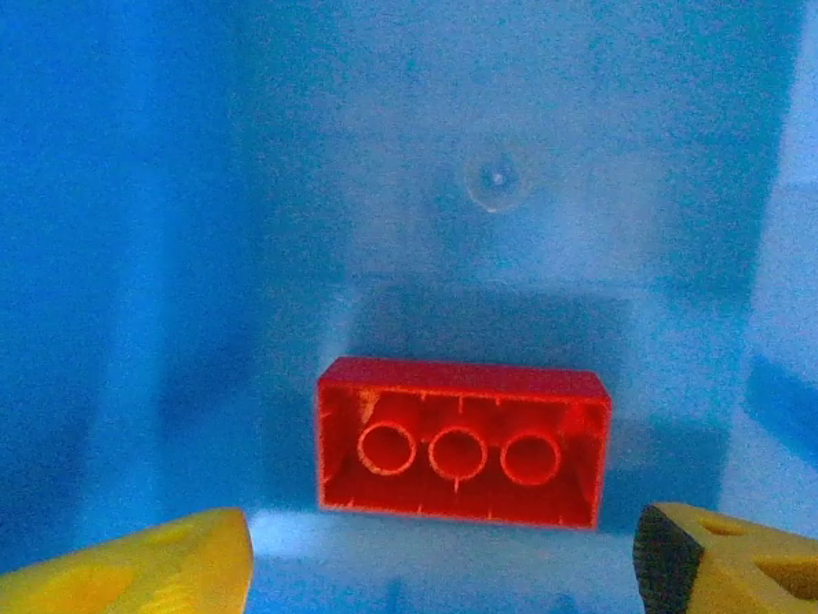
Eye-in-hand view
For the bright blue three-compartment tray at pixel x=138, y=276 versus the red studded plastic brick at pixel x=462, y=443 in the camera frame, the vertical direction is up.
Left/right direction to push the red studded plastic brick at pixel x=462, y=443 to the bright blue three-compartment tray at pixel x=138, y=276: left.
